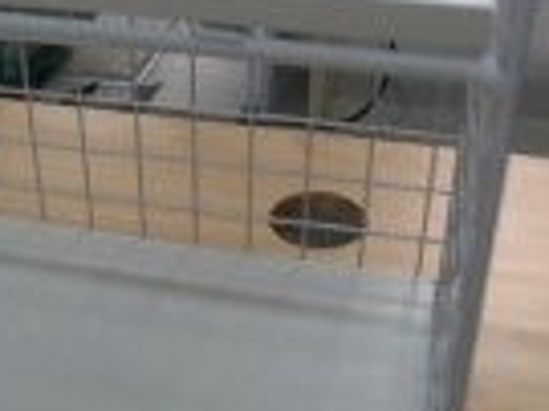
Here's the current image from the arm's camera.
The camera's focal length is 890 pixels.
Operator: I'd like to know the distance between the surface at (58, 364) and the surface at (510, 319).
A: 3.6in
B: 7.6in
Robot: B: 7.6in
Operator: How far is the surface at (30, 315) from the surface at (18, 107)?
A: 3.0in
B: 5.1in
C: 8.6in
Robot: C: 8.6in
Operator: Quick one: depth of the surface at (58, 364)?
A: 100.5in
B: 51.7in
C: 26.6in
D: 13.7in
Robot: D: 13.7in
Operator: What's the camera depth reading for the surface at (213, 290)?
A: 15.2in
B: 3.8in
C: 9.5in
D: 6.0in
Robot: A: 15.2in
